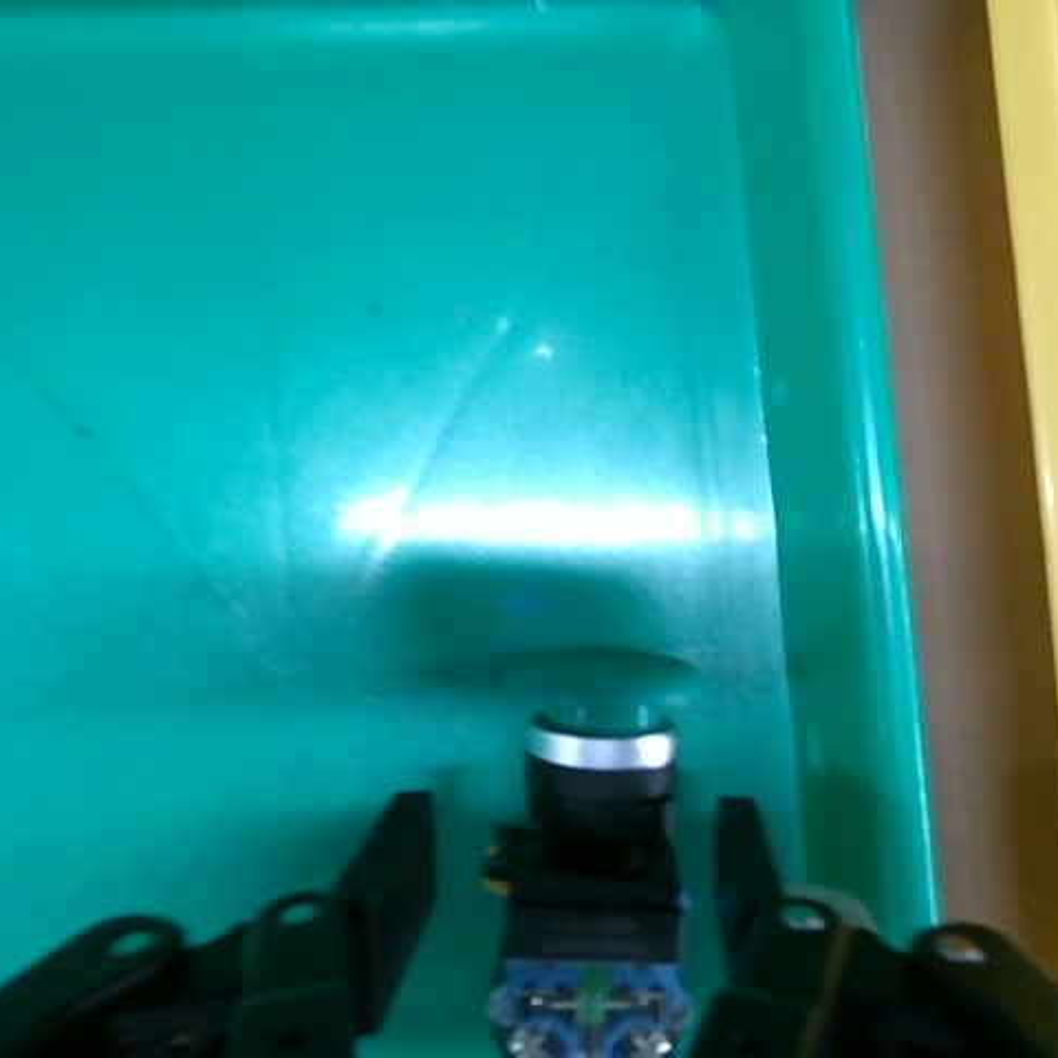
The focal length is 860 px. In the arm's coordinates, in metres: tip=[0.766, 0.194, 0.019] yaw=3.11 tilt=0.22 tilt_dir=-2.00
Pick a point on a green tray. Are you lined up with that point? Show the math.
Green tray: at (256, 331)
Where the gripper would land: (579, 843)
Gap right in the picture ~ -0.069 m
Gap up in the picture ~ 0.105 m
Picture right, in the arm's axes = (cos(yaw), sin(yaw)) = (cos(3.11), sin(3.11)) = (-1.000, 0.032)
Picture up, in the arm's axes = (-sin(yaw), cos(yaw)) = (-0.032, -1.000)
Move = gap right * picture right + gap up * picture up = -0.069 * (-1.000, 0.032) + 0.105 * (-0.032, -1.000) = (0.066, -0.107) m
Goal = tip + move = (0.766, 0.194) + (0.066, -0.107) = (0.832, 0.087) m
Length of the move = sqrt(0.066**2 + (-0.107)**2) = 0.126 m
Lined up (within 0.02 m)? 0.126 >= 0.02, so no
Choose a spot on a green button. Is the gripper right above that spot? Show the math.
Green button: at (598, 761)
Where the gripper would land: (579, 843)
Gap right in the picture ~ 0.002 m
Gap up in the picture ~ 0.016 m
Picture right, in the arm's axes = (cos(yaw), sin(yaw)) = (cos(3.11), sin(3.11)) = (-1.000, 0.032)
Picture up, in the arm's axes = (-sin(yaw), cos(yaw)) = (-0.032, -1.000)
Move = gap right * picture right + gap up * picture up = 0.002 * (-1.000, 0.032) + 0.016 * (-0.032, -1.000) = (-0.003, -0.016) m
Goal = tip + move = (0.766, 0.194) + (-0.003, -0.016) = (0.763, 0.178) m
Length of the move = sqrt((-0.003)**2 + (-0.016)**2) = 0.016 m
Lined up (within 0.02 m)? 0.016 < 0.02, so yes
